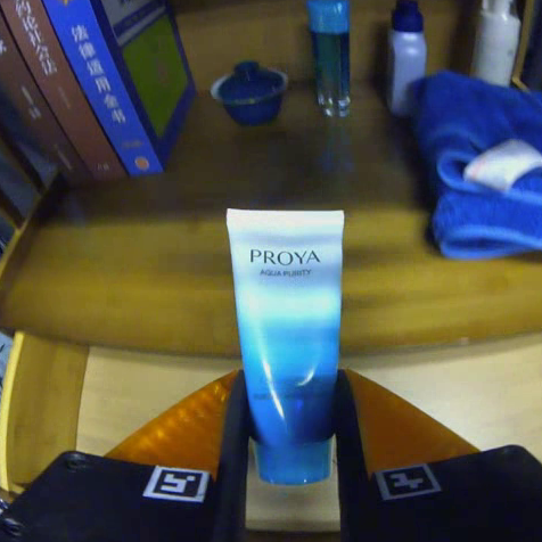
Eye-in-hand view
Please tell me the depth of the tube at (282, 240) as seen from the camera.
13.2cm, roughly.
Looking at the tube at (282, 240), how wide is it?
Somewhere near 3.6cm.
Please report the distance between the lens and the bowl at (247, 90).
About 34.7cm.
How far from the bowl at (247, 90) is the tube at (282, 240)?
Roughly 27.1cm.
